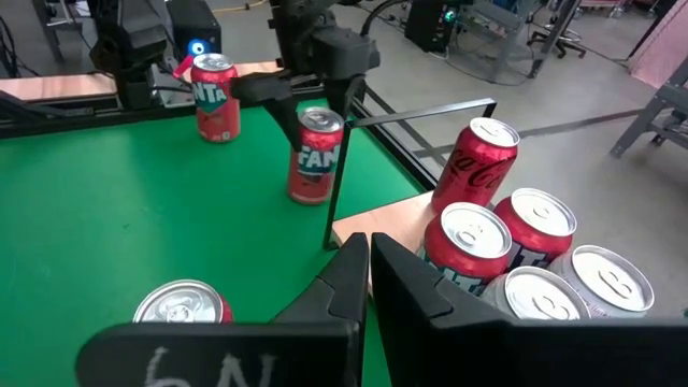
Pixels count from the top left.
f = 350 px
From where this photo was taken, how far away is pixel (552,185)? Roughly is fine. 2.1 meters.
In the actual world, pixel (381,84) is how far from pixel (622,59)? Roughly is fine. 3.1 meters.
Tell me the distance from the viewpoint to pixel (381,163). Roughly is fine. 0.6 meters.
Give me the range from the camera to pixel (312,163). Roughly is fine. 0.4 meters.
From the camera, how far is pixel (622,59)? Roughly is fine. 3.8 meters.
Range to pixel (639,215)? Roughly is fine. 2.0 meters.
Say how far pixel (552,185) is from pixel (434,70). Roughly is fine. 1.5 meters.
Between pixel (639,215) and pixel (381,163), how far is it? Roughly is fine. 2.2 meters.
